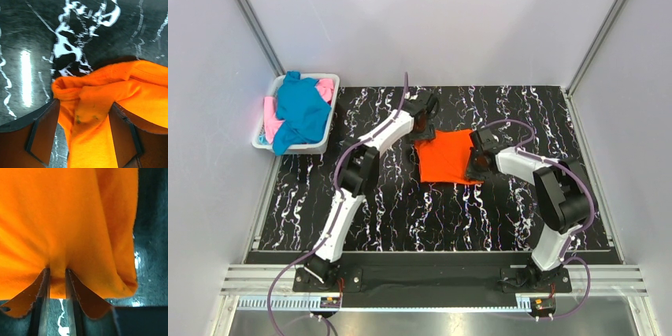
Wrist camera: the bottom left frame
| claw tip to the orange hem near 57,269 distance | 0.8 cm |
